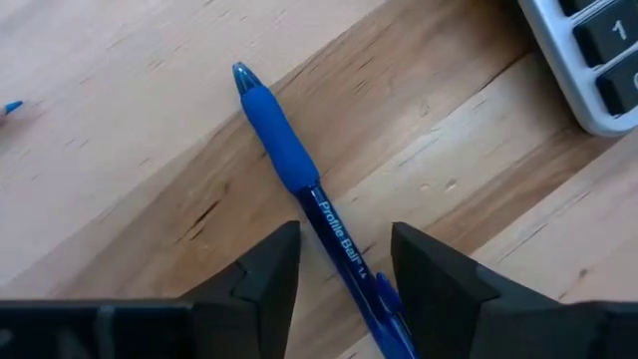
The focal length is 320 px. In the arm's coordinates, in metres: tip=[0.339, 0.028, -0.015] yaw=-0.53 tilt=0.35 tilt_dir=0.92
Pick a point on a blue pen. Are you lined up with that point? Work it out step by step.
Blue pen: pixel (300, 179)
Spot straight below the gripper: (351, 238)
Error right in the picture ≈ -0.016 m
Error up in the picture ≈ 0.020 m
Picture right, in the arm's axes = (cos(yaw), sin(yaw)) = (cos(-0.53), sin(-0.53)) = (0.863, -0.506)
Picture up, in the arm's axes = (-sin(yaw), cos(yaw)) = (0.506, 0.863)
Move = error right × picture right + error up × picture up = -0.016 × (0.863, -0.506) + 0.020 × (0.506, 0.863) = (-0.004, 0.025) m
Goal = tip + move = (0.339, 0.028) + (-0.004, 0.025) = (0.335, 0.053) m
Distance to move = √((-0.004)² + 0.025²) = 0.025 m
Lined up (within 0.02 m)? 0.025 ≥ 0.02, so no
